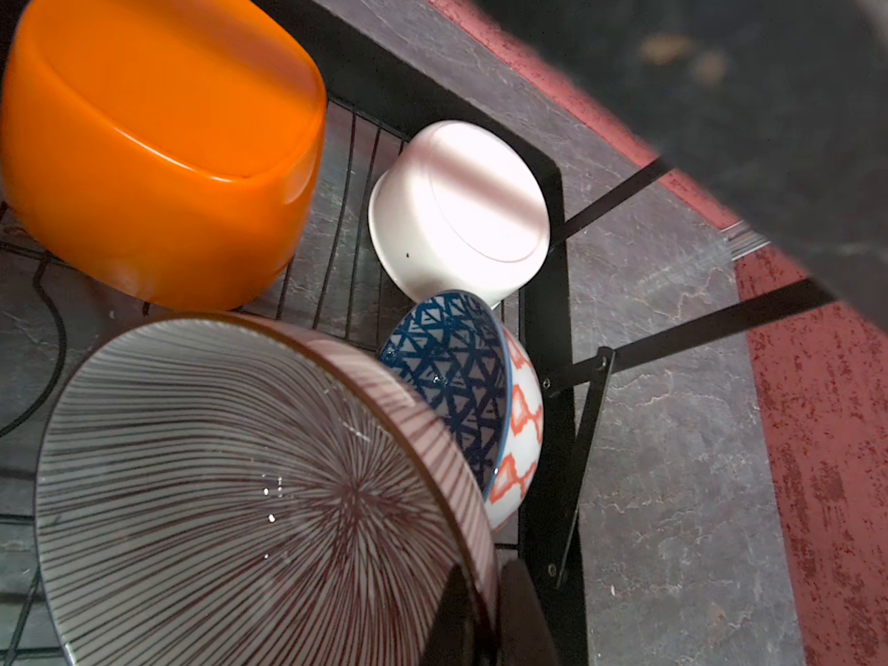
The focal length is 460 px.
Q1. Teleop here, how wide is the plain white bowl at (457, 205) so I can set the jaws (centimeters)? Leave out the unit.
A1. 9.6

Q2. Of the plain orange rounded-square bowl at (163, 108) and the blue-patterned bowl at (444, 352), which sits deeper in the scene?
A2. blue-patterned bowl

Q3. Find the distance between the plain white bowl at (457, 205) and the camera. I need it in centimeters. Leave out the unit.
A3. 24.9

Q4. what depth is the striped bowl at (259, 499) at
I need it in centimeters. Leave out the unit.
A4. 13.5

